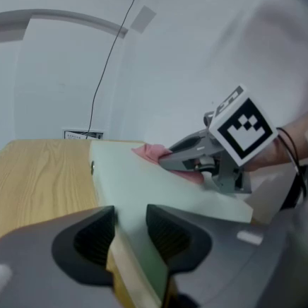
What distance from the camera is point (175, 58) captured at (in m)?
0.398

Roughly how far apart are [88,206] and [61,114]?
0.675 metres

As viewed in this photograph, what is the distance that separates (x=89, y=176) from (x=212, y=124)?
24.0 centimetres

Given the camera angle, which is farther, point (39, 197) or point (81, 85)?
point (81, 85)

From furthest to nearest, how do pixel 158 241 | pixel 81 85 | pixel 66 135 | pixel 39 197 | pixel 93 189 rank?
pixel 66 135, pixel 81 85, pixel 93 189, pixel 39 197, pixel 158 241

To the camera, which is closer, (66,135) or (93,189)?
(93,189)

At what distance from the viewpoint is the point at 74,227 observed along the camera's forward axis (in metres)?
0.044

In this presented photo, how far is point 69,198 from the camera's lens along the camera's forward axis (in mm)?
135

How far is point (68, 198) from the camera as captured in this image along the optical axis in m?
0.134

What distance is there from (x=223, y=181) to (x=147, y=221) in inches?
5.54

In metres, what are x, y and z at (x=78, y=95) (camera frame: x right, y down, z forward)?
(-0.454, -0.375, 0.509)

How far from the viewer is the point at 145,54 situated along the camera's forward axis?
526mm

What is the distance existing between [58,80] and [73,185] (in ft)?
2.216

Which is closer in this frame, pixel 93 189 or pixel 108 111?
pixel 93 189

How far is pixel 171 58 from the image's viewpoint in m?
0.413

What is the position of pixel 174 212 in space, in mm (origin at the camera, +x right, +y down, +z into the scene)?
(18, 49, 85)

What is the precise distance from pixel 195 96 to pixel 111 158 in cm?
36.8

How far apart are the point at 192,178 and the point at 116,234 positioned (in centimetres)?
16.5

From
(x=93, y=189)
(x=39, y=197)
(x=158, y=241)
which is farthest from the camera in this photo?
(x=93, y=189)

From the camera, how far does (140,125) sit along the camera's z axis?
608 mm

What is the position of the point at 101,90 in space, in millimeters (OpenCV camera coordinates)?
(-324, -424, 582)

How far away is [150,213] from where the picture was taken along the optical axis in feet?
0.324

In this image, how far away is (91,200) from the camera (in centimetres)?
15.4
